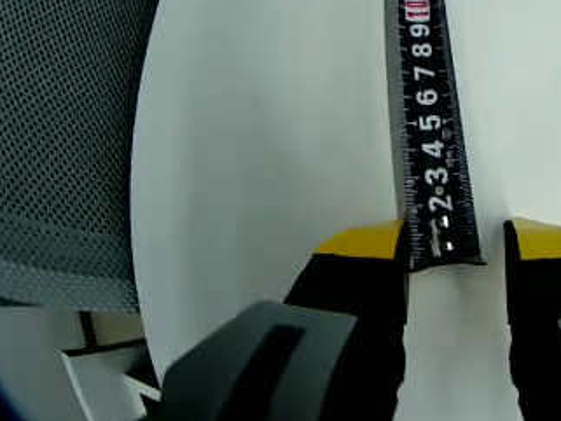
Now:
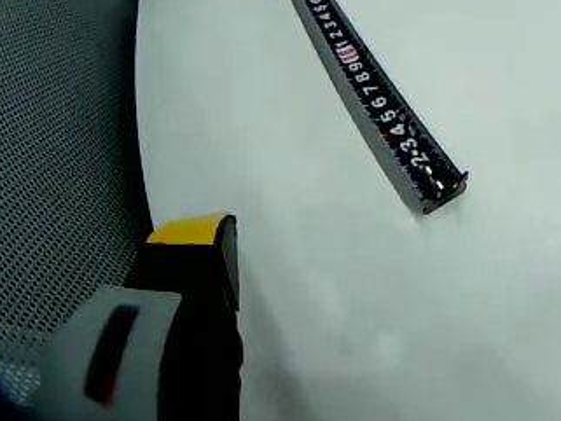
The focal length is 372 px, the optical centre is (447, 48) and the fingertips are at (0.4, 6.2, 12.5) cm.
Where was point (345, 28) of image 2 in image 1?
out of view
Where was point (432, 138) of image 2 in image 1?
[469, 186]
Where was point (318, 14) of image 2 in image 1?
out of view
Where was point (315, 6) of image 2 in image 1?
out of view
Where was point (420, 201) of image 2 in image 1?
[414, 249]
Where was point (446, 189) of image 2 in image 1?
[454, 254]
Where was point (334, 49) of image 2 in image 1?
out of view
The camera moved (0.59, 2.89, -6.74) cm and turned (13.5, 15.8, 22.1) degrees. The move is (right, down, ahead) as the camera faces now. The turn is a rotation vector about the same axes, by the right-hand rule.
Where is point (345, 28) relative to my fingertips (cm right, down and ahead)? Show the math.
Same point in image 1: out of view, so can't triangulate
Depth by eye: about 22.9 cm
Right of the camera = (x - centre x) * depth / focal length = (345 - 447) * 22.9 / 372 = -6.3 cm
Down from the camera = (y - centre y) * depth / focal length = (28 - 48) * 22.9 / 372 = -1.2 cm
Offset = (right, down, depth) - fingertips = (-6.3, -1.2, 22.9) - (0.4, 6.2, 12.5) = (-6.7, -7.4, 10.4) cm
Between the fingers? no
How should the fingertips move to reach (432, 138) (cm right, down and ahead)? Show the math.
Same point in image 1: (469, 186)
Lens distortion: small
With the camera's turn undone = (469, 186) rotated by (-13.5, -15.8, -22.1) degrees = (440, 295)
Shift in y = 295 - 138 = 157 px
Pixels from centre = 295 - 48 = 247 px
Depth = (focal length * move down - pixels from centre * move ahead) / shift = (372 * 2.89 - 247 * (-6.74)) / 157 = (1075.08 - (-1664.78)) / 157 = 2739.86 / 157 = 17.5 cm
Right of the camera: about -0.7 cm
Down from the camera: about 4.4 cm
Offset = (right, down, depth) - fingertips = (-0.7, 4.4, 17.5) - (0.4, 6.2, 12.5) = (-1.1, -1.8, 5.0) cm
Between the fingers? no
